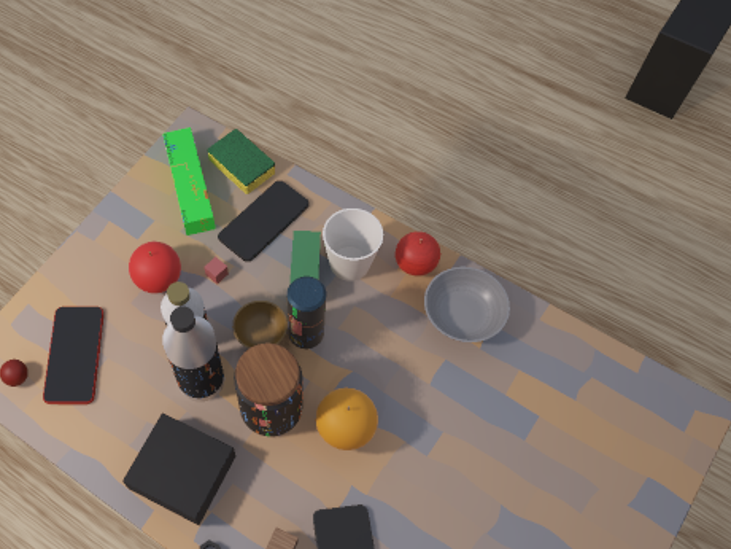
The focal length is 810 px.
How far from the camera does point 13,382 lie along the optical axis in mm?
1100

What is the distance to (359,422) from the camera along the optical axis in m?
1.06

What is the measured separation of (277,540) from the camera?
102.3 cm

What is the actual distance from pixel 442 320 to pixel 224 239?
35.7 centimetres

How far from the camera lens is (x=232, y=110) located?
2.48 m

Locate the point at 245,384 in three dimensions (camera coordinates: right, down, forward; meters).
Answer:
(-0.151, 0.139, 1.010)

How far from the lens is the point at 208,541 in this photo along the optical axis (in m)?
1.03

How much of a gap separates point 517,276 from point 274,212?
112.7 centimetres

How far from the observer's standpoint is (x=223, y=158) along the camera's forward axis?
51.41 inches

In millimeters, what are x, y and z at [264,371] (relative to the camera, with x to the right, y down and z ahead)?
(-128, 123, 1020)

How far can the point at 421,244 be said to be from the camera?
3.984 ft

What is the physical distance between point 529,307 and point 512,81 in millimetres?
1504

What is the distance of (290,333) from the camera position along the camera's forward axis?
1.17m

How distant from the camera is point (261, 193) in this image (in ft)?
4.31

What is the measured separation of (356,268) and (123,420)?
404 mm

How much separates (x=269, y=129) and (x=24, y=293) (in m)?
1.36

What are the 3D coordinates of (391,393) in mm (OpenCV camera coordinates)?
(37, 170, 1165)

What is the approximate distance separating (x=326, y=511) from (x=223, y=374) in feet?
0.78
